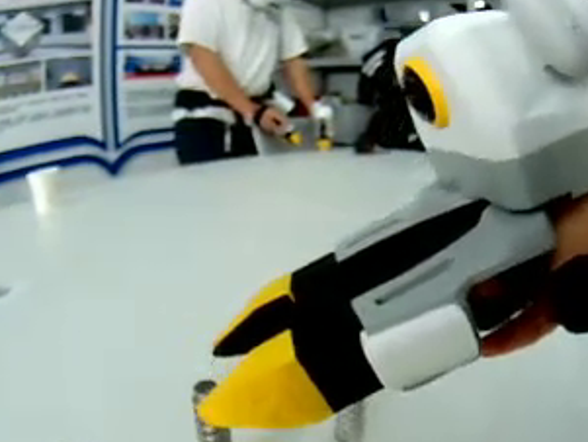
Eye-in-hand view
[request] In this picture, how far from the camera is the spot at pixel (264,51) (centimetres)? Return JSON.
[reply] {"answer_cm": 145.8}
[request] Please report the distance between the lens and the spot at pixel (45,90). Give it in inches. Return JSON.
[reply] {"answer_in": 71.0}
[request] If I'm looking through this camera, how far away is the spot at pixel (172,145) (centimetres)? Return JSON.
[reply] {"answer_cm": 247.8}
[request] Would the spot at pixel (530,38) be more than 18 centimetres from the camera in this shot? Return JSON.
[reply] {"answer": false}
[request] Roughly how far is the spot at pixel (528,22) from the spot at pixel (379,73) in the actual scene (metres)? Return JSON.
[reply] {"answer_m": 2.352}
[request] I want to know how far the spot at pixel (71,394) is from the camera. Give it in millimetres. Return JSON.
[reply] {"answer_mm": 229}
